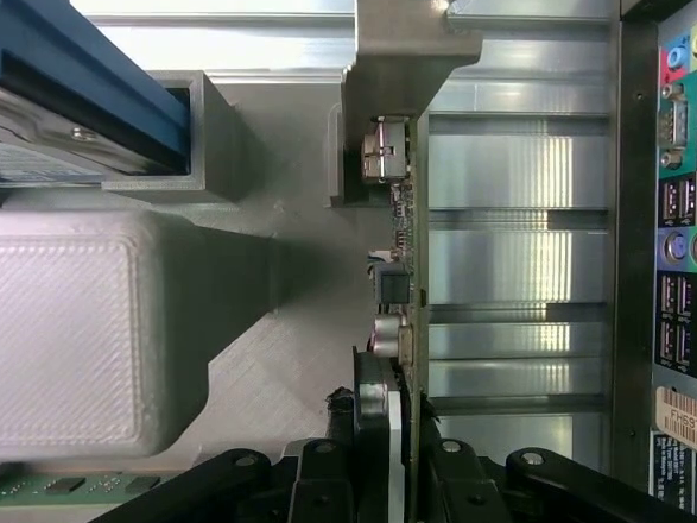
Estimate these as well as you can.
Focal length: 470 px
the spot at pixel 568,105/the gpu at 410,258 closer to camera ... the gpu at 410,258
